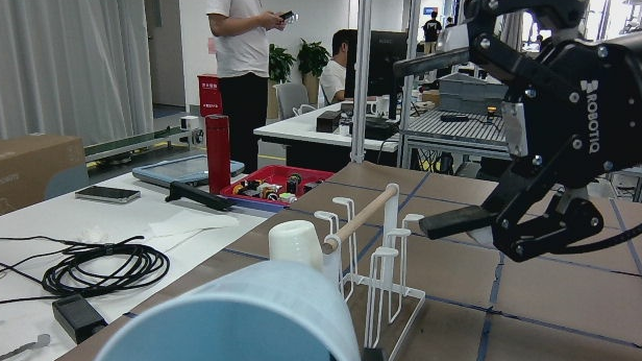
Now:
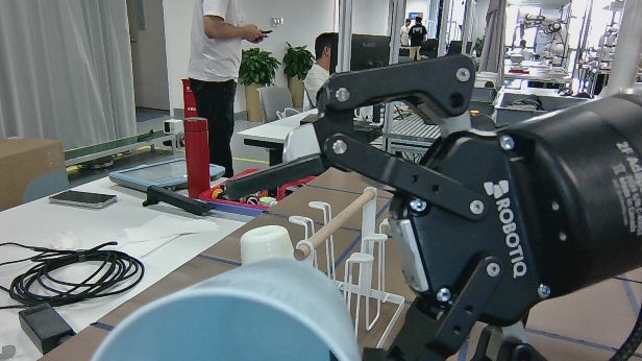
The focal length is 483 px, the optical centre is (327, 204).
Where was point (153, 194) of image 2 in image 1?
[176, 190]
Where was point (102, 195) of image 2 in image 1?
[126, 191]
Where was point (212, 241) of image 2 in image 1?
[235, 236]
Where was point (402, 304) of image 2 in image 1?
[423, 298]
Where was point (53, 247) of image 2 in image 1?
[81, 241]
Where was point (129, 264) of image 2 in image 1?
[155, 258]
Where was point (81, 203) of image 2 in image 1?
[106, 199]
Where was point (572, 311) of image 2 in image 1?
[592, 306]
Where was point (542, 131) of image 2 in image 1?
moved
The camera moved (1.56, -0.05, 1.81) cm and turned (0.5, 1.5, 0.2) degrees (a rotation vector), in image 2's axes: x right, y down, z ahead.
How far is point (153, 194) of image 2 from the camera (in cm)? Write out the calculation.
Same point in image 1: (176, 190)
Lens distortion: small
With the camera's turn undone = (176, 190) rotated by (-0.5, -1.5, -0.2) degrees = (162, 195)
Shift in x = 162 - 153 = 9 px, too small to triangulate
Estimated depth: about 131.1 cm
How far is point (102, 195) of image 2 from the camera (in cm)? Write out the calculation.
Same point in image 1: (126, 191)
Lens distortion: small
With the camera's turn undone = (126, 191) rotated by (-0.5, -1.5, -0.2) degrees = (111, 196)
Shift in x = 111 - 102 = 9 px, too small to triangulate
Estimated depth: about 134.2 cm
